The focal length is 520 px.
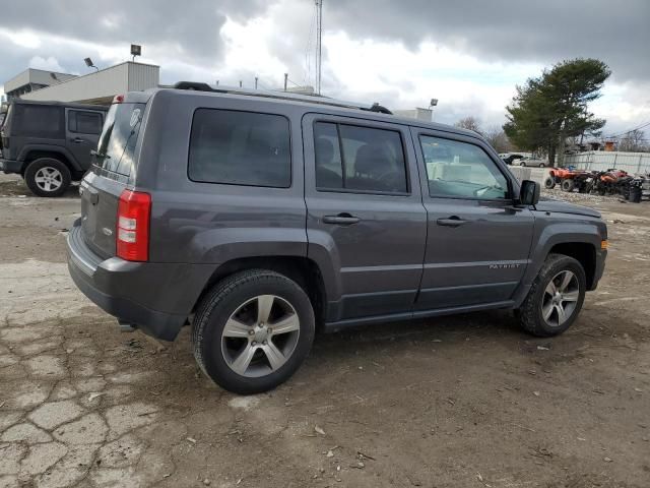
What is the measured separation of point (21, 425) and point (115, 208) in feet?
4.26

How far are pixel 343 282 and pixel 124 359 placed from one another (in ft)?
5.57

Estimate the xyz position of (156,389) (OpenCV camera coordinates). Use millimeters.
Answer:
(-1087, 943, 3355)

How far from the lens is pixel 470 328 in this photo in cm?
495

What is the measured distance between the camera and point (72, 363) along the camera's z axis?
363 cm

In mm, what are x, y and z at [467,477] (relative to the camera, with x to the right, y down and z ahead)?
(738, 1205, 2682)

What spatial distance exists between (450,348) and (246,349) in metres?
1.93

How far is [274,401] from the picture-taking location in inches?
131

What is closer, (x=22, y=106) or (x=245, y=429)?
(x=245, y=429)

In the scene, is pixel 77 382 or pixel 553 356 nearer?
pixel 77 382

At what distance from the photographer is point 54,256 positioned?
662 cm

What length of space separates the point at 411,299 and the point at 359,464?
4.86 ft

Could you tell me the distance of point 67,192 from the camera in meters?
12.5

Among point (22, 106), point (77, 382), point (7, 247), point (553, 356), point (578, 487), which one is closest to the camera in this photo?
point (578, 487)

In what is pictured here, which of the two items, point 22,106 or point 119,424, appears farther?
point 22,106

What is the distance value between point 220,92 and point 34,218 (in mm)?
7505

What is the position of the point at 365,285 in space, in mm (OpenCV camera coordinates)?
(282, 289, 3641)

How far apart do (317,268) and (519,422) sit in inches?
62.9

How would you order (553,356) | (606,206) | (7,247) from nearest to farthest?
(553,356)
(7,247)
(606,206)

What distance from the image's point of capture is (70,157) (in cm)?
1131

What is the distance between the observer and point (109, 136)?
3594mm

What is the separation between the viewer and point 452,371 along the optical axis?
3930 mm

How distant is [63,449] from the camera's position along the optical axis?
268 centimetres
